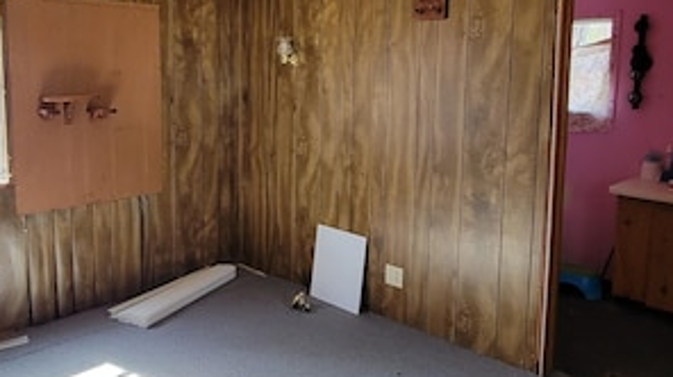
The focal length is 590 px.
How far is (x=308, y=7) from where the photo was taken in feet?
12.3

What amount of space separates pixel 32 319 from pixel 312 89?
219 cm

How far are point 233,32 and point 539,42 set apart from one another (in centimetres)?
217

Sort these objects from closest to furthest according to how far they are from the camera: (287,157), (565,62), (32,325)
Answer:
(565,62), (32,325), (287,157)

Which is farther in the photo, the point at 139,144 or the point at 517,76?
the point at 139,144

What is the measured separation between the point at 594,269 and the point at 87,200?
3.51 m

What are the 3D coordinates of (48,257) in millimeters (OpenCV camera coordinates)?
(-1699, 397, 3361)

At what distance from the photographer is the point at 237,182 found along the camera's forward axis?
4.38m

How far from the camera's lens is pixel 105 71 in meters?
3.42

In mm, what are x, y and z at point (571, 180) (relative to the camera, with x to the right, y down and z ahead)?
(1724, -88, 4585)

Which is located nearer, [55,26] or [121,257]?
[55,26]

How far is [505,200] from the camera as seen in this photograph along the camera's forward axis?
10.2 ft

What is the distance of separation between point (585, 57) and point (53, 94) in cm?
363

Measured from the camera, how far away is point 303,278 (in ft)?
13.7

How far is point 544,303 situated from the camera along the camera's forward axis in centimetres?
305

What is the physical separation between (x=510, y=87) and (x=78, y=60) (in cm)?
241

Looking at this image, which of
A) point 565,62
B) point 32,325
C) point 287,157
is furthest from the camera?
point 287,157

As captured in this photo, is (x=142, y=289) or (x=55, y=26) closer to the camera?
(x=55, y=26)

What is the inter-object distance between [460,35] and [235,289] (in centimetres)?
221

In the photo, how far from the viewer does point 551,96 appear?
2874 millimetres

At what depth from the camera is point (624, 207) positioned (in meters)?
3.88

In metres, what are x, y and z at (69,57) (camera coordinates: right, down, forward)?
(-1.56, -0.77, 3.23)

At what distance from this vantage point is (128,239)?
148 inches
